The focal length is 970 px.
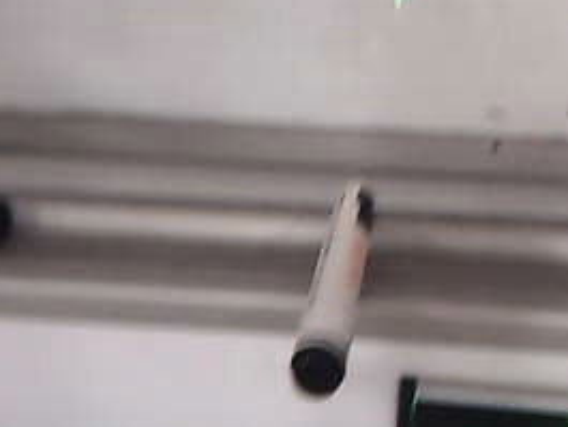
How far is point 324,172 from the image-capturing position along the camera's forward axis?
36.6 cm

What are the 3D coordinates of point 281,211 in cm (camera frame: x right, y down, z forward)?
(-0.1, -0.1, 37.3)

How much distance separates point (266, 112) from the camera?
361 millimetres

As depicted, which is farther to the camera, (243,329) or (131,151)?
(131,151)

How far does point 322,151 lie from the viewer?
1.193 feet

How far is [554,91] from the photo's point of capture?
339 mm

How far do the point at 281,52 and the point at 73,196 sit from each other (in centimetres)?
10.2

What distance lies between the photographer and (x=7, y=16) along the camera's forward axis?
0.356m

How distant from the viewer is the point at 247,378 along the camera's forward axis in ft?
1.127

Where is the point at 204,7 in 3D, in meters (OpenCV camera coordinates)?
(-0.028, -0.073, 0.343)

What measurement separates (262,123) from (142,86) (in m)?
0.046

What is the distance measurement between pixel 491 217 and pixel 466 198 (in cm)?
1.2

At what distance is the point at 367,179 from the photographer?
364 millimetres

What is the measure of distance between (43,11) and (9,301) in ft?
0.340

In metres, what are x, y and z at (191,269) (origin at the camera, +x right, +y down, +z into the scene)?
(-0.032, 0.019, 0.345)

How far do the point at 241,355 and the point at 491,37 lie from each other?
5.50 inches

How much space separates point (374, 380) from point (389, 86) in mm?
104

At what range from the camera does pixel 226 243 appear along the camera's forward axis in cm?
36.4

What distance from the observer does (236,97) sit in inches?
14.14
